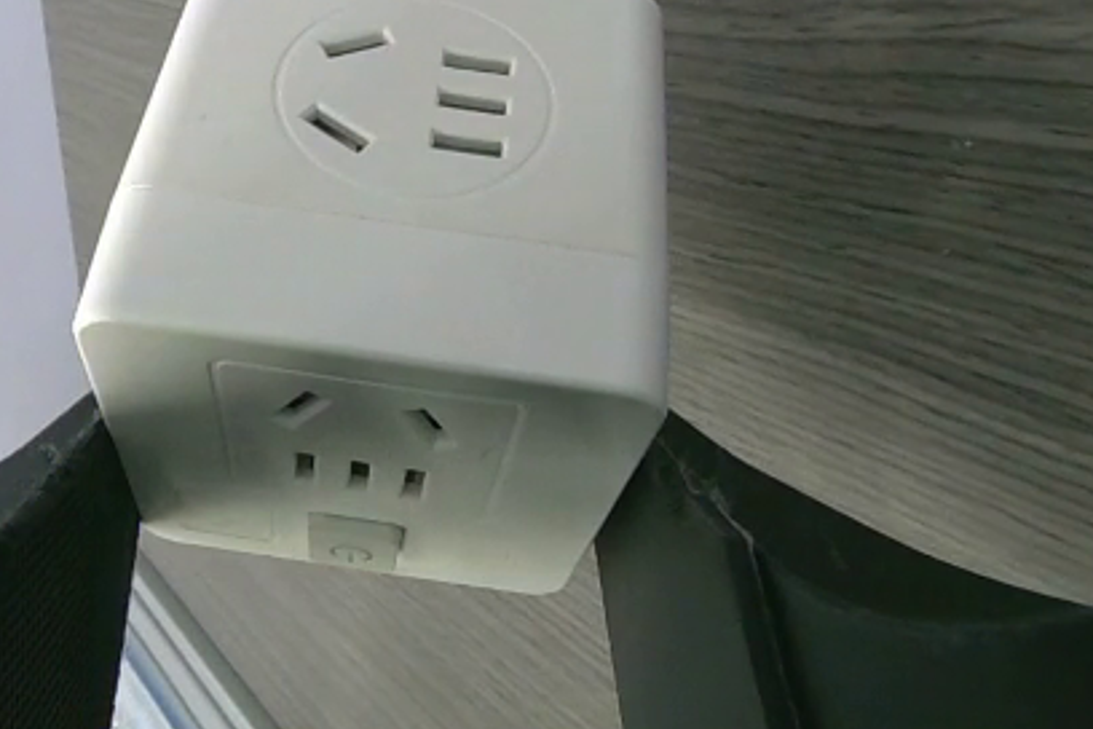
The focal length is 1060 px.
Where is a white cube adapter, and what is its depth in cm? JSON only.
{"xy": [400, 250], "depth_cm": 10.3}
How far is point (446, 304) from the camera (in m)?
0.100
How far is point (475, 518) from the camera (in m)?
0.120
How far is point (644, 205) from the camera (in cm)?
10.9
